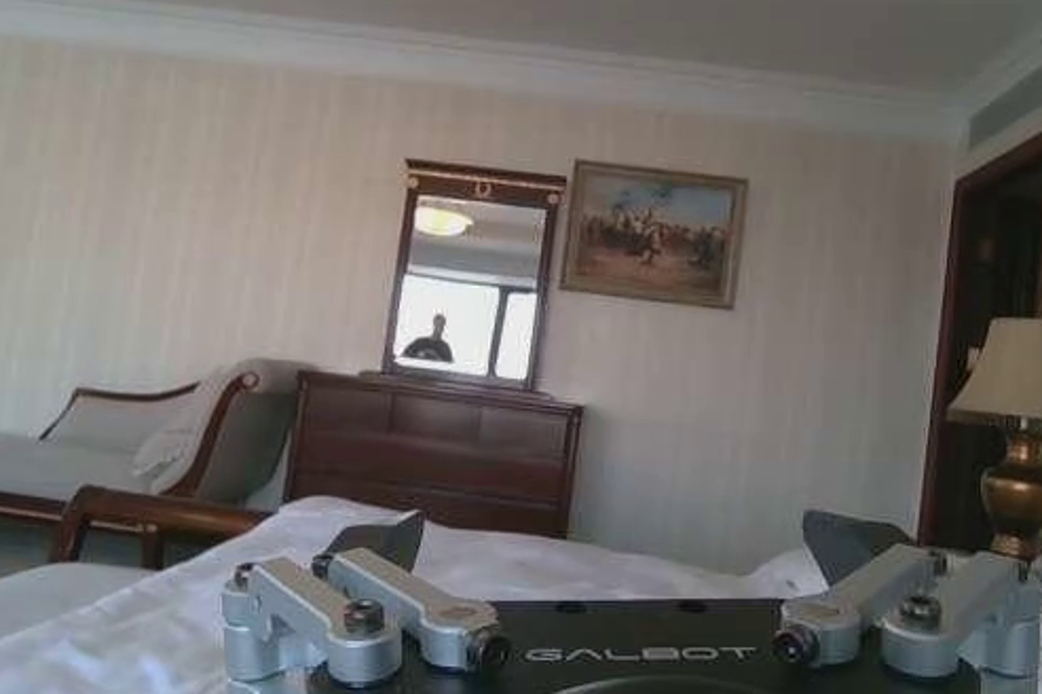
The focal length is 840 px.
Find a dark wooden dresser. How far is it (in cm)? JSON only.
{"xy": [478, 458], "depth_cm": 327.6}
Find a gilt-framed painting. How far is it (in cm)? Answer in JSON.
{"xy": [654, 235], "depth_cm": 377.0}
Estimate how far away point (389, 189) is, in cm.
380.1
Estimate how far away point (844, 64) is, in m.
3.59
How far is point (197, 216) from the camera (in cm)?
380.0
